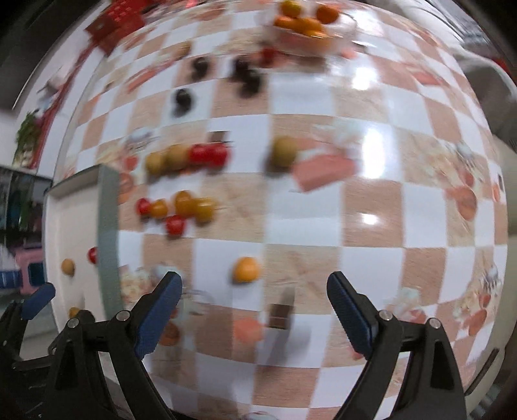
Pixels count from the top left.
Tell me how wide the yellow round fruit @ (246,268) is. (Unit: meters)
0.021
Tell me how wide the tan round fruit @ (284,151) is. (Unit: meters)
0.021
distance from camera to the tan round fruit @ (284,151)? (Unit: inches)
6.0
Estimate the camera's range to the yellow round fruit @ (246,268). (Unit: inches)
6.0
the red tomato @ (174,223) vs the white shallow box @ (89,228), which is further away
white shallow box
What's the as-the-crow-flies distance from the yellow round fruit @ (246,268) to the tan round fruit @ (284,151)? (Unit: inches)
3.9
